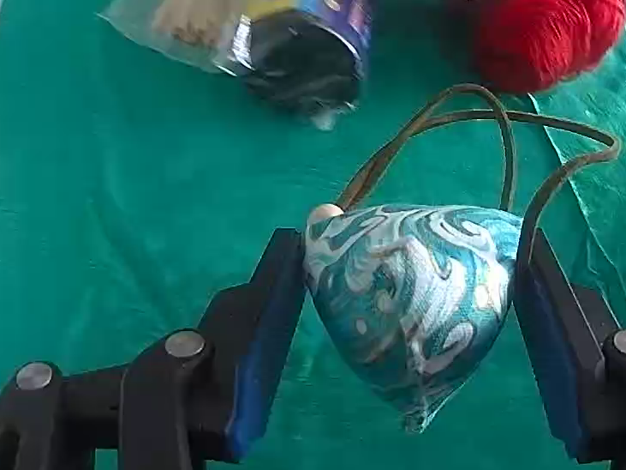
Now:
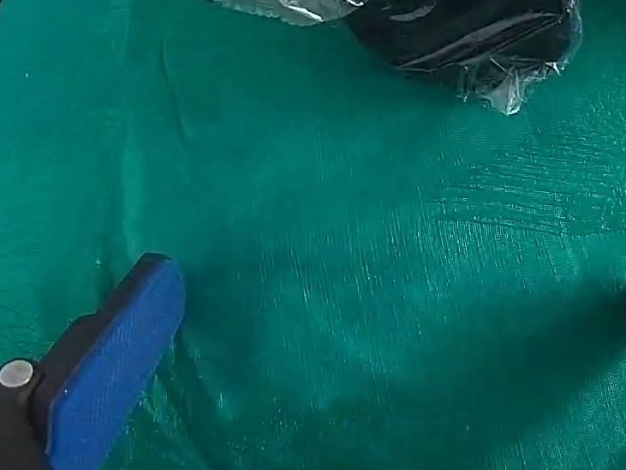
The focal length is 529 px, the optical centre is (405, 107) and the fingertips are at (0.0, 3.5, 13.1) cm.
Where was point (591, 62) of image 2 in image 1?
[379, 104]
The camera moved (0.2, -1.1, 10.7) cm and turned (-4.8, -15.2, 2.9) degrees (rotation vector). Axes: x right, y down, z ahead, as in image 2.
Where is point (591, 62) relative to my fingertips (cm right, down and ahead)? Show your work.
Same point in image 1: (379, 104)
Lens distortion: too large to triangulate
Depth ~ 14.8 cm
Right of the camera ~ 5.5 cm
Down from the camera ~ -1.3 cm
From the fingertips = (right, down, depth) - fingertips = (5.5, -1.3, 14.8) - (0.0, 3.5, 13.1) = (5.5, -4.8, 1.7) cm
Between the fingers? no
